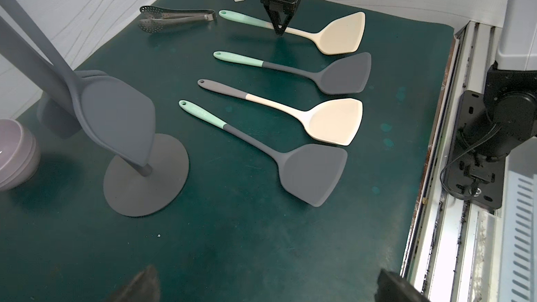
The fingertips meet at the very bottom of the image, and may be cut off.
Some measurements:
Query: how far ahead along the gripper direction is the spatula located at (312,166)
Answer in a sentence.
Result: In the pointing direction, the distance still to close between the jaws and the spatula located at (312,166) is 24 cm.
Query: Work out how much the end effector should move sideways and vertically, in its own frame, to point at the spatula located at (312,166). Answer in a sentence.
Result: The alignment correction needed for the spatula located at (312,166) in gripper coordinates is 7 cm to the right and 8 cm down.
